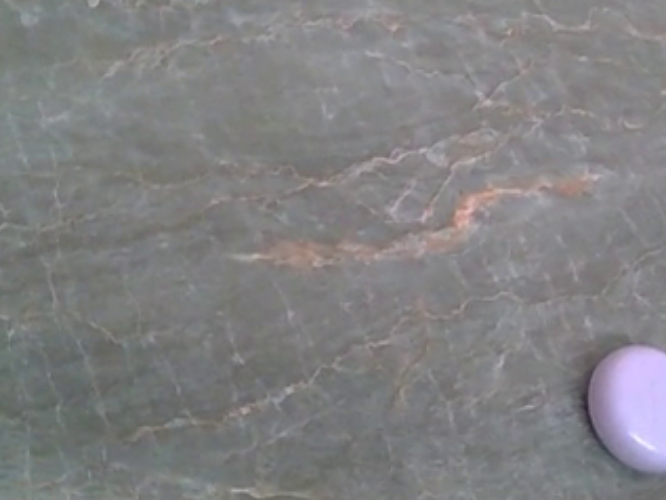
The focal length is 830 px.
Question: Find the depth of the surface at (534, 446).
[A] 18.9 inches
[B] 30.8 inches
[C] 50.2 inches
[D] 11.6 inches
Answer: [D] 11.6 inches

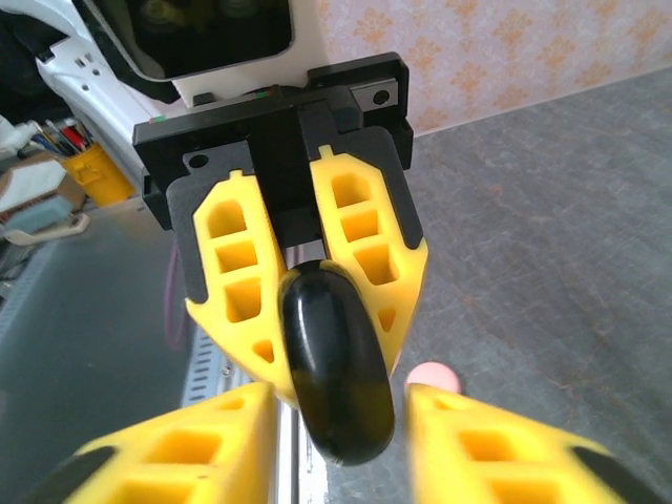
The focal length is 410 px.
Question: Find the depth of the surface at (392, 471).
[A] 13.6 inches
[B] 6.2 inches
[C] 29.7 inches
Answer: [A] 13.6 inches

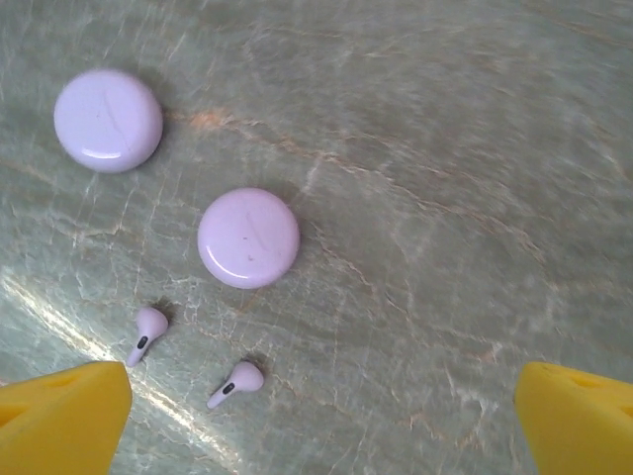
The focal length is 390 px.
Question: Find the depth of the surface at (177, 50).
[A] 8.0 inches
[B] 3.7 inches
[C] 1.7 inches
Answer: [A] 8.0 inches

